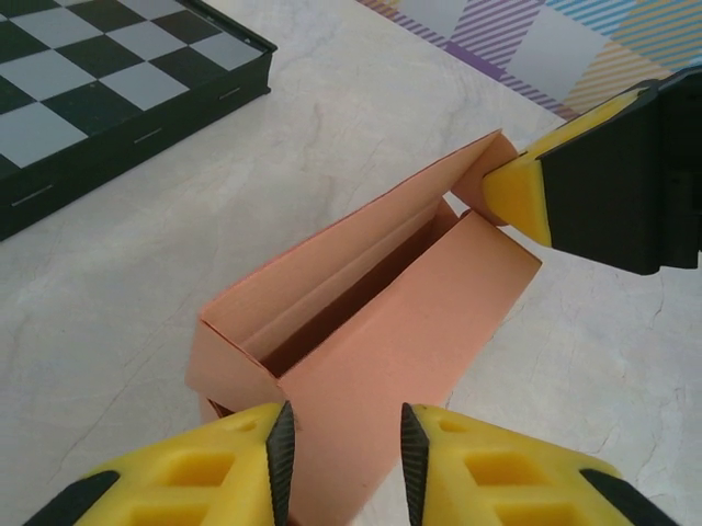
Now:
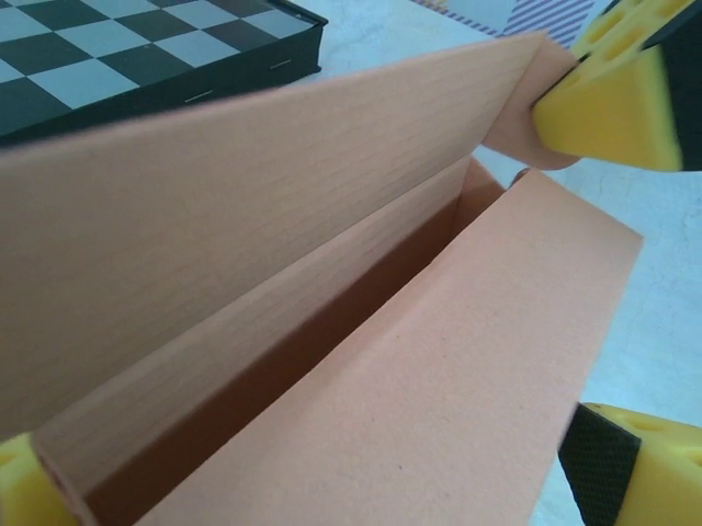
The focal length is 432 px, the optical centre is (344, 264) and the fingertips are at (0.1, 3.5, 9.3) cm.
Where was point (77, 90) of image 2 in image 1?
[23, 144]
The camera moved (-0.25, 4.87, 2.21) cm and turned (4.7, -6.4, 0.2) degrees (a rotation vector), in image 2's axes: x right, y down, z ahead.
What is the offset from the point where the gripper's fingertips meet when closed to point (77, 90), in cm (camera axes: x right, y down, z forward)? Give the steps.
Match in image 1: (23, 144)
Lens distortion: small
Corrected for the turn = (23, 144) rotated by (-4.7, 6.4, -0.2) degrees = (97, 189)
Disparity in y = 189 - 90 = 99 px
Pixels from centre = 189 - 264 = -75 px
Depth = (focal length · move down - pixels from centre · move ahead) / disparity = (432 · 4.87 - (-75) · 2.21) / 99 = (2103.84 - (-165.75)) / 99 = 2269.59 / 99 = 22.9 cm
Right of the camera ≈ -14.4 cm
Down from the camera ≈ -9.4 cm
From the fingertips = (right, down, depth) - fingertips = (-14.4, -9.4, 22.9) - (0.1, 3.5, 9.3) = (-14.5, -12.9, 13.6) cm
Between the fingers? no
